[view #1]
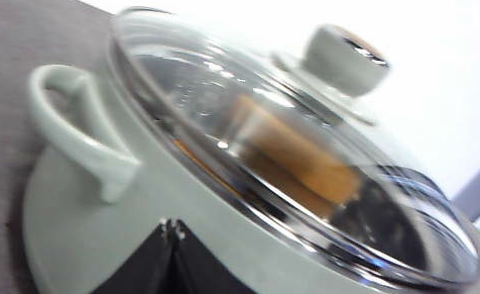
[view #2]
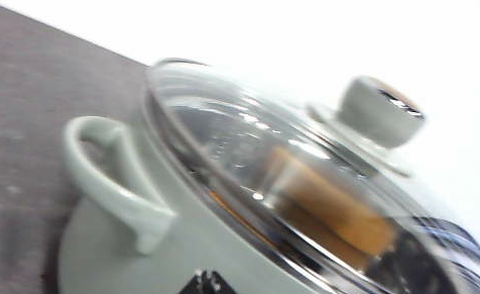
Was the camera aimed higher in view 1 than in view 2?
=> No
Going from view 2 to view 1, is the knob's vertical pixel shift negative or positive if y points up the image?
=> Positive
